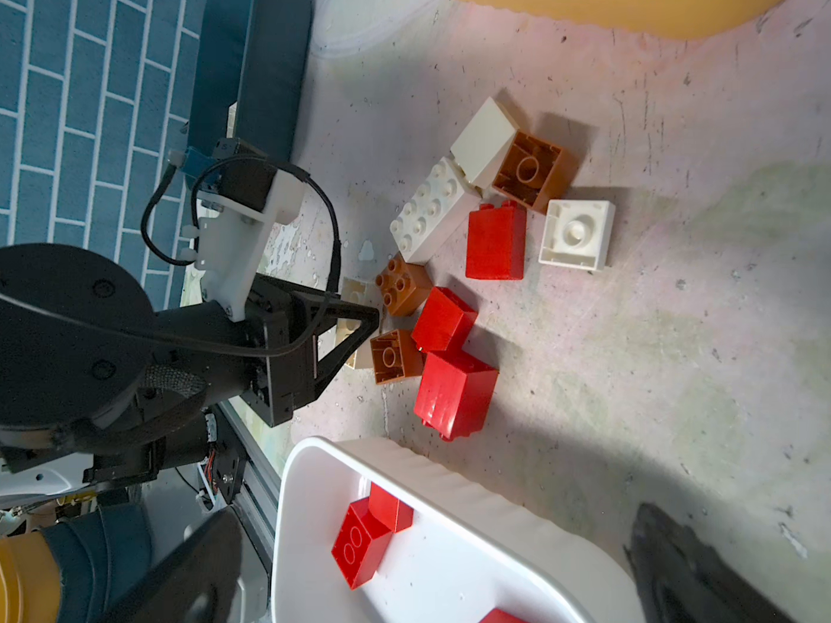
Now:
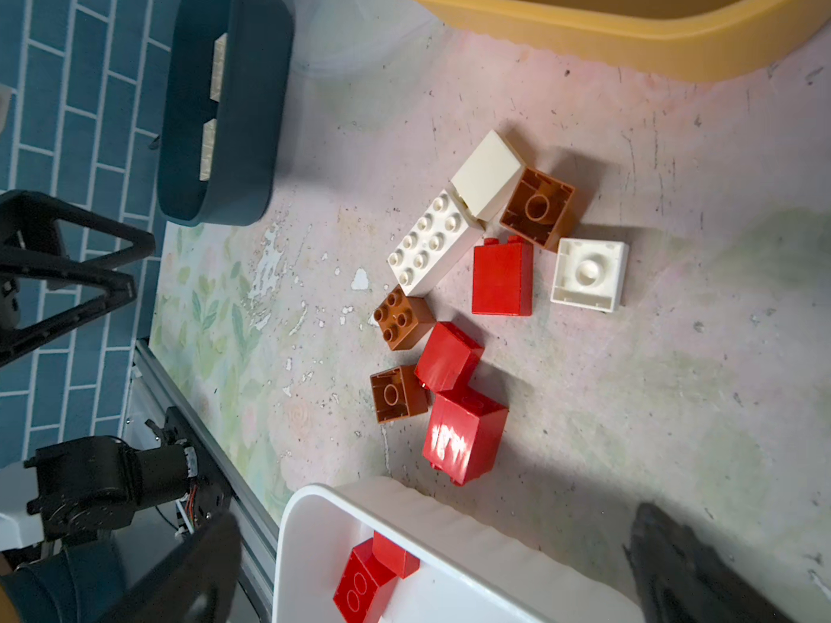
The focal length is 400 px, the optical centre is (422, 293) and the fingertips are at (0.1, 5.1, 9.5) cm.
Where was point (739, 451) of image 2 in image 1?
[716, 406]
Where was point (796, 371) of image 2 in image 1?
[774, 326]
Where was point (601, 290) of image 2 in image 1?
[586, 250]
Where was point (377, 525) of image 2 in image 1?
[374, 476]
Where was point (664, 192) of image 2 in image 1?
[652, 152]
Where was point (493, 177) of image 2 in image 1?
[488, 144]
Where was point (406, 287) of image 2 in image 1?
[406, 253]
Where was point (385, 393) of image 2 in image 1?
[383, 356]
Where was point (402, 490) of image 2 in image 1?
[398, 448]
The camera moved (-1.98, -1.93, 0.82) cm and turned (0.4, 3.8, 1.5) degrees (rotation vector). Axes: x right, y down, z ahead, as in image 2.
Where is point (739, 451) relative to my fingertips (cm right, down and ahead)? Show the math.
Match in image 1: (716, 406)
Lens distortion: small
With the camera's turn undone = (716, 406) rotated by (-0.4, -3.8, -1.5) degrees = (680, 397)
Shift in x = 680 - 739 = -59 px
Pixels from centre = 680 - 422 = 258 px
Depth = (focal length * move right - pixels from centre * move ahead) / shift = (400 * (-1.98) - 258 * 0.82) / (-59) = (-792 - 211.56) / (-59) = -1003.56 / (-59) = 17.0 cm
Right of the camera ~ 13.5 cm
Down from the camera ~ 6.2 cm
Offset = (right, down, depth) - fingertips = (13.5, 6.2, 17.0) - (0.1, 5.1, 9.5) = (13.4, 1.1, 7.5) cm
Is that point where the fingertips would close? no
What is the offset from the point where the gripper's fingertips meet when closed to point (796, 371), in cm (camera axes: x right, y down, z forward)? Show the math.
Match in image 1: (774, 326)
Lens distortion: small
With the camera's turn undone = (774, 326) rotated by (-0.4, -3.8, -1.5) degrees = (730, 319)
Shift in x = 730 - 796 = -66 px
Pixels from centre = 730 - 422 = 308 px
Depth = (focal length * move right - pixels from centre * move ahead) / shift = (400 * (-1.98) - 308 * 0.82) / (-66) = (-792 - 252.56) / (-66) = -1044.56 / (-66) = 15.8 cm
Right of the camera ~ 14.8 cm
Down from the camera ~ 2.9 cm
Offset = (right, down, depth) - fingertips = (14.8, 2.9, 15.8) - (0.1, 5.1, 9.5) = (14.7, -2.2, 6.3) cm
Is that point where the fingertips would close? no
